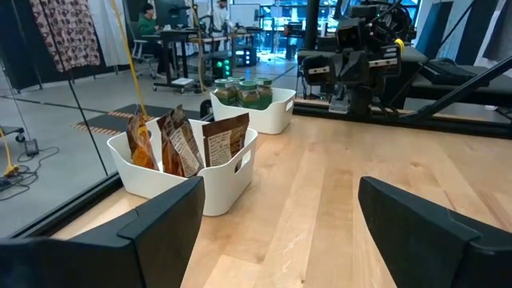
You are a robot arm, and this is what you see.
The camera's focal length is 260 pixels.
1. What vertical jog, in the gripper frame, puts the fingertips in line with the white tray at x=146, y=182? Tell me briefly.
You'd move 0.114 metres down.
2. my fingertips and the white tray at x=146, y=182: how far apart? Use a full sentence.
The distance from the fingertips to the white tray at x=146, y=182 is 0.301 metres.
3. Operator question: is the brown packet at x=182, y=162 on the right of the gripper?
no
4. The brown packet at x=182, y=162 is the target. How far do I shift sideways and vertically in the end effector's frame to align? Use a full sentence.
It's 0.108 metres to the left and 0.076 metres down in the gripper's frame.
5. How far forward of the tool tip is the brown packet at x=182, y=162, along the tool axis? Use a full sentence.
Ignoring sideways offset, the brown packet at x=182, y=162 is ahead of the fingertips along the gripper's pointing direction by 0.208 metres.
